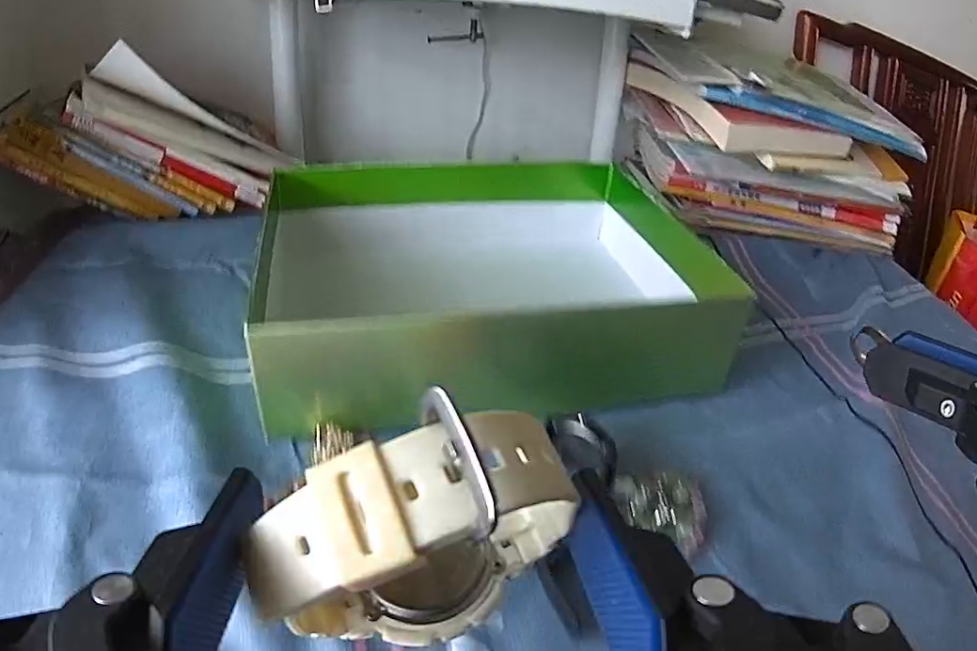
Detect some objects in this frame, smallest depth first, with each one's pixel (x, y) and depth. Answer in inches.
book: [121, 68]; 15.5 in
book: [780, 86]; 15.9 in
book: [733, 129]; 16.1 in
green box: [538, 289]; 16.3 in
book: [163, 127]; 17.0 in
book: [685, 61]; 17.3 in
book: [873, 168]; 17.5 in
book: [91, 153]; 17.8 in
book: [701, 161]; 17.8 in
book: [702, 219]; 19.4 in
book: [222, 178]; 19.4 in
book: [208, 200]; 19.5 in
book: [667, 172]; 20.1 in

